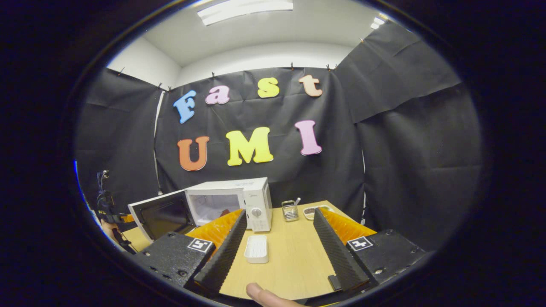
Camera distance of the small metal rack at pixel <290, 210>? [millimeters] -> 677
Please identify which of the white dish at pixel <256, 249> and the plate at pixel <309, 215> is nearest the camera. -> white dish
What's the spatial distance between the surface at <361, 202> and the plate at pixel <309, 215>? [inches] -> 23.1
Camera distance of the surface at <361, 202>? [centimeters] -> 90.9
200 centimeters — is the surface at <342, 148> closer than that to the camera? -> Yes
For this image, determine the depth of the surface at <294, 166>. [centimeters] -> 97.0
